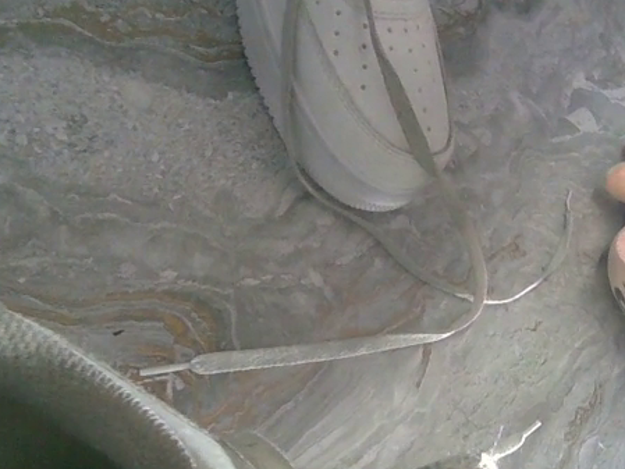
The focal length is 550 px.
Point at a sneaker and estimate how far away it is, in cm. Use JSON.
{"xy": [308, 25], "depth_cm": 21.4}
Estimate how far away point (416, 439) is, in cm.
26.8
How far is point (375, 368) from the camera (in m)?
0.262
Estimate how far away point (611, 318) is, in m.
0.374
